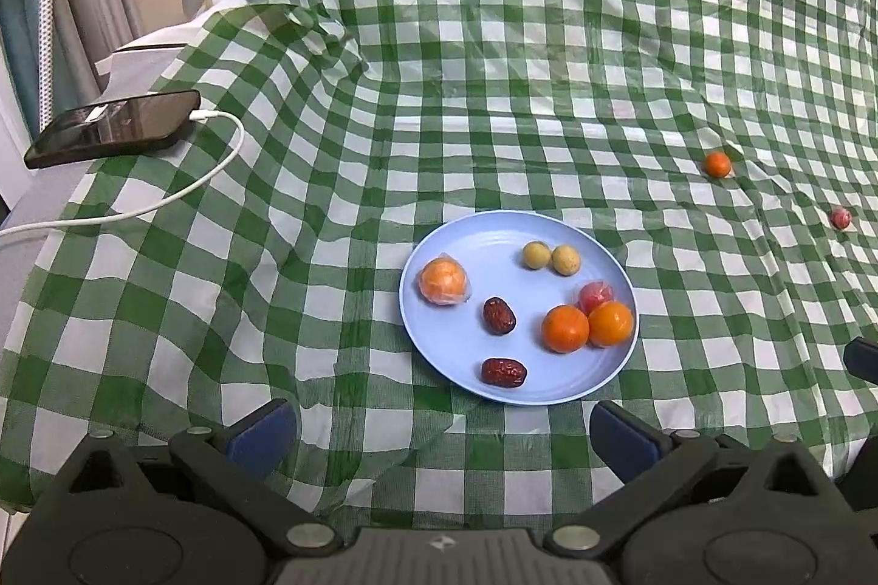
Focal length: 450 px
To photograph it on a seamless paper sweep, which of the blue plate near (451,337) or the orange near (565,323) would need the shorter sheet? The orange.
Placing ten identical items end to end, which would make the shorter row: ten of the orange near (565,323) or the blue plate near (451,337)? The orange.
